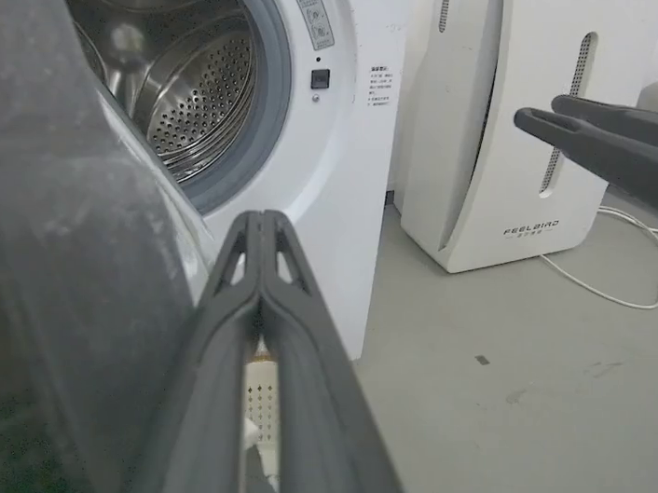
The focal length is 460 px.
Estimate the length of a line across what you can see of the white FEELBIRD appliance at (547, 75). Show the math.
Physical span ≈ 40.8 cm
Edges: (425, 50), (638, 94)
Span in the image = √((638 - 425)² + (94 - 50)²) = 217 px
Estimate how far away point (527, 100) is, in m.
0.789
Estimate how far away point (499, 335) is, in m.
0.829
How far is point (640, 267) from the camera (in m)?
0.998
